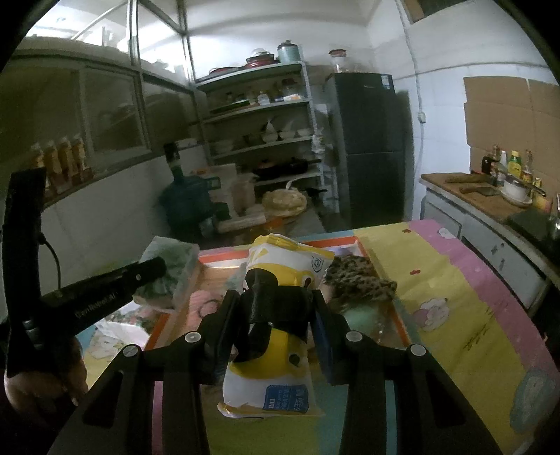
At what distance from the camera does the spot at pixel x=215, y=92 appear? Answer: 180.3 cm from the camera.
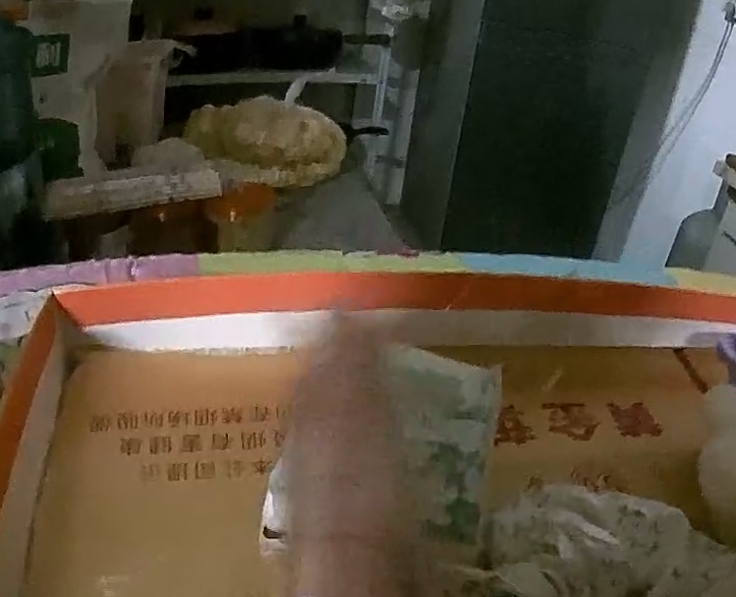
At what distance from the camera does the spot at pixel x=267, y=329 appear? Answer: 22.1 cm from the camera.
